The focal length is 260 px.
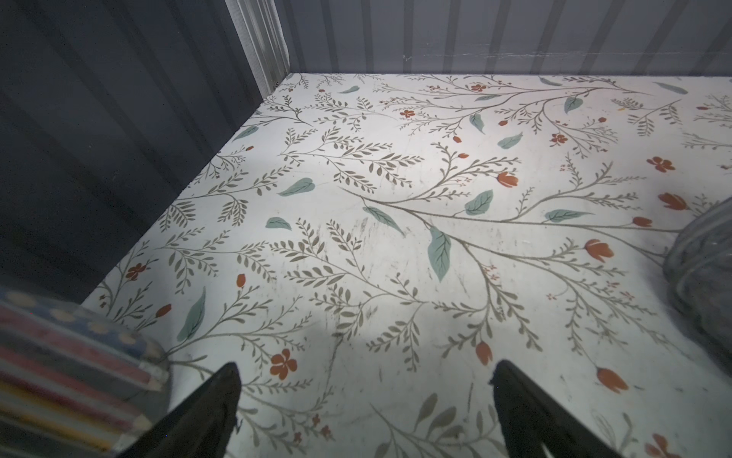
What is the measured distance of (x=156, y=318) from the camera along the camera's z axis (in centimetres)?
16.5

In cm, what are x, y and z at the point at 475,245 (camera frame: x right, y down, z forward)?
(7.3, 1.0, 17.2)

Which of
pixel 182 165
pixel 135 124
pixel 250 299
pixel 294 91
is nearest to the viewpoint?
pixel 250 299

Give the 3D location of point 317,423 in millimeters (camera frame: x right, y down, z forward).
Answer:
(-23, 87, 123)

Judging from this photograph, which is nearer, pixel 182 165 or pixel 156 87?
pixel 156 87

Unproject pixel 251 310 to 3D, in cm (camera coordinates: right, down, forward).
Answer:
(-7.2, 4.8, 16.1)

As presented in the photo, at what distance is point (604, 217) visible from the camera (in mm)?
174

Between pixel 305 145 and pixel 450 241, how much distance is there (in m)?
0.172

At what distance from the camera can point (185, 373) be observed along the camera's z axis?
5.63 inches

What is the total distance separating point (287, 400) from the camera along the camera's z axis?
130 millimetres

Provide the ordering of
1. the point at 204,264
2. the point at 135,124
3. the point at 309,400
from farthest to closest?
the point at 135,124 → the point at 204,264 → the point at 309,400

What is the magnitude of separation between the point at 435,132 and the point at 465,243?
126 mm

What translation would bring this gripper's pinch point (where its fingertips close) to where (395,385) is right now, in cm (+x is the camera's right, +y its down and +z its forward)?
(1.5, 2.3, 3.3)

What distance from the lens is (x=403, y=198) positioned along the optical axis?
204 millimetres

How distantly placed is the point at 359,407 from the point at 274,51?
457 mm

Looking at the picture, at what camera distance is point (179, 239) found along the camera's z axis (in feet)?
0.670

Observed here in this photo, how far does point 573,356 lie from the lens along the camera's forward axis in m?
0.128

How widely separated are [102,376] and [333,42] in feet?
1.380

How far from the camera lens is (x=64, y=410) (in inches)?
3.83

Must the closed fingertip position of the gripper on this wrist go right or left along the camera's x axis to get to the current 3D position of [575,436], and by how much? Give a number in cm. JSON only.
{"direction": "right", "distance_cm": 5.1}

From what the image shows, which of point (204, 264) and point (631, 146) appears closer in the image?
point (204, 264)

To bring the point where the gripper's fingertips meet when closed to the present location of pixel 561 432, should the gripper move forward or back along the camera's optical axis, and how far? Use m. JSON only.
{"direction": "back", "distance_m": 0.032}

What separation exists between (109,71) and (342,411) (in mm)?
332

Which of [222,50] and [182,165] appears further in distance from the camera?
[222,50]

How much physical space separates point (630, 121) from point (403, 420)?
0.305m

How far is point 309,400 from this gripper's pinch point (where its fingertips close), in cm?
5.3

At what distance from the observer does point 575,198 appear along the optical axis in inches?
7.34
